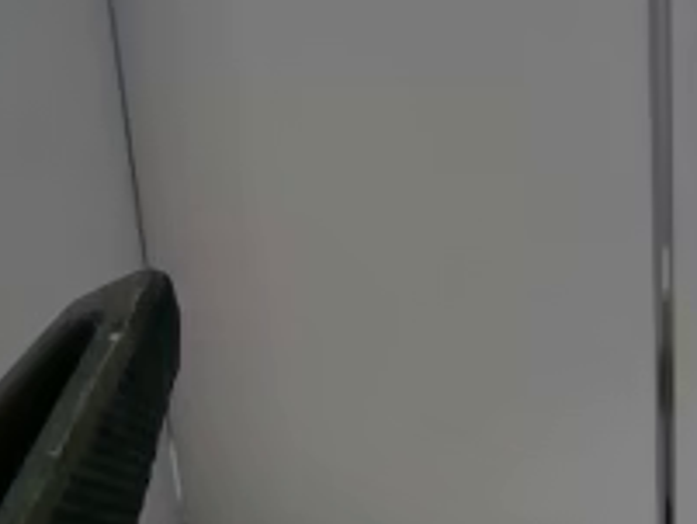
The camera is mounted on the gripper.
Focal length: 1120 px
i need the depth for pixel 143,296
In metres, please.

0.118 m

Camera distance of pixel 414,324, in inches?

30.1 in

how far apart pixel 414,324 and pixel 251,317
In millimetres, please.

113 mm

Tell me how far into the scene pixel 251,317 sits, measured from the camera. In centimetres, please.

78.6 cm

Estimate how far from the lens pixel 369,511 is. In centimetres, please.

80.7 cm

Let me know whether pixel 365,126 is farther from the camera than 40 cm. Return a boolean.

true

